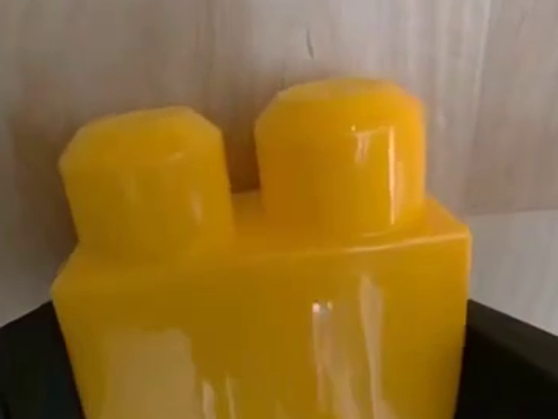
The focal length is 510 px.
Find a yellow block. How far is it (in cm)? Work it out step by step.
Position in the image: (262, 284)
Edges: (55, 305), (470, 247)
Size in the image = √((470 − 55)² + (305 − 247)²) = 419 px
Real size ≈ 6.0 cm
Depth = focal length × real size / size in the image = 510 × 6.0 / 419 = 7.3 cm
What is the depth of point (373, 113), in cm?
7.0
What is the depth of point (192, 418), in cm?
7.9
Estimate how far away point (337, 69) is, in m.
0.09
